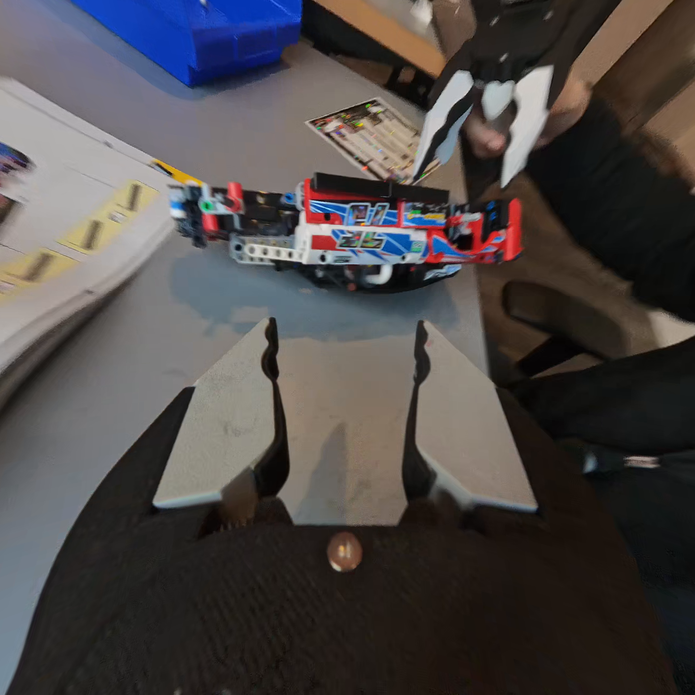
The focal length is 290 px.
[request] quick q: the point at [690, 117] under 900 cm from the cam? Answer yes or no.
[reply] Yes.
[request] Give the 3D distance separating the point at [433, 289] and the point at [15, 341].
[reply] Roughly 33.5 cm.
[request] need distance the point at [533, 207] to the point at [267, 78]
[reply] Roughly 240.5 cm.
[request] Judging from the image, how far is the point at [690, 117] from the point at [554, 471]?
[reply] Roughly 658.6 cm.
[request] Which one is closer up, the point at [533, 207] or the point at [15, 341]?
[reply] The point at [15, 341].
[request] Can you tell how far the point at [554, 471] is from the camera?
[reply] Roughly 6.7 cm.
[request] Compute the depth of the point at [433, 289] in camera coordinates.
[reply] Roughly 33.7 cm.
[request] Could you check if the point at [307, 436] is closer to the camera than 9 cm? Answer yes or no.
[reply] No.
